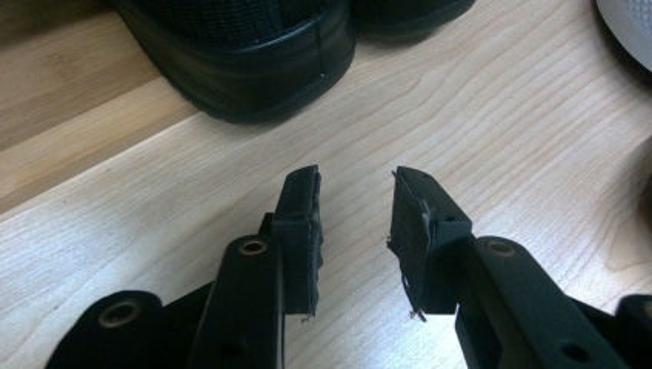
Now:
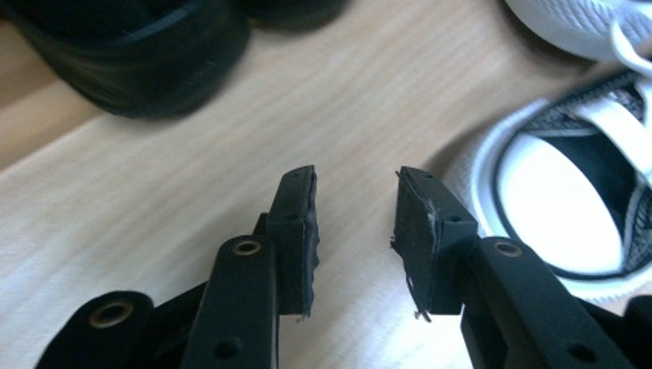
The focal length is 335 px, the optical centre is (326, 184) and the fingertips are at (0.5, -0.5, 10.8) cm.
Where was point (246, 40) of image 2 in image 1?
[353, 54]
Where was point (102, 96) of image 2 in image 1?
[209, 99]
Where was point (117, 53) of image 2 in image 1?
[240, 59]
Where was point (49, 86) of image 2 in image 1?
[149, 83]
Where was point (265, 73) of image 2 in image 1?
[357, 86]
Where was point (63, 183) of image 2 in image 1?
[155, 182]
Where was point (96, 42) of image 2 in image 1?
[222, 48]
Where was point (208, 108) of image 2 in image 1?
[299, 117]
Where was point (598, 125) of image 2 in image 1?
out of view
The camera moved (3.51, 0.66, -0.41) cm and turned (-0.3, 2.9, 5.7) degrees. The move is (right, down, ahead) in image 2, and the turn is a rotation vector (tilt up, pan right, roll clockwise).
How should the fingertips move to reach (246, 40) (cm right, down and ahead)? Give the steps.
Match in image 1: (353, 54)
Lens distortion: small
Corrected for the turn = (353, 54) rotated by (0.3, -2.9, -5.7) degrees = (323, 51)
Disparity in x = 323 - 246 = 77 px
Pixels from centre = 323 - 326 = -3 px
Depth = (focal length * move right - pixels from centre * move ahead) / disparity = (335 * 3.51 - (-3) * (-0.41)) / 77 = (1175.85 - 1.23) / 77 = 1174.62 / 77 = 15.3 cm
Right of the camera = (x - centre x) * depth / focal length = (246 - 326) * 15.3 / 335 = -3.7 cm
Down from the camera = (y - centre y) * depth / focal length = (40 - 184) * 15.3 / 335 = -6.6 cm
Offset = (right, down, depth) - fingertips = (-3.7, -6.6, 15.3) - (0.5, -0.5, 10.8) = (-4.2, -6.1, 4.5) cm
Between the fingers? no
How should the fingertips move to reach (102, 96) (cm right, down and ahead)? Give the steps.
Match in image 1: (209, 99)
Lens distortion: small
Corrected for the turn = (209, 99) rotated by (0.3, -2.9, -5.7) degrees = (181, 109)
Disparity in x = 181 - 102 = 79 px
Pixels from centre = 181 - 326 = -145 px
Depth = (focal length * move right - pixels from centre * move ahead) / disparity = (335 * 3.51 - (-145) * (-0.41)) / 79 = (1175.85 - 59.45) / 79 = 1116.4 / 79 = 14.1 cm
Right of the camera = (x - centre x) * depth / focal length = (102 - 326) * 14.1 / 335 = -9.4 cm
Down from the camera = (y - centre y) * depth / focal length = (96 - 184) * 14.1 / 335 = -3.7 cm
Offset = (right, down, depth) - fingertips = (-9.4, -3.7, 14.1) - (0.5, -0.5, 10.8) = (-9.9, -3.2, 3.3) cm
Between the fingers? no
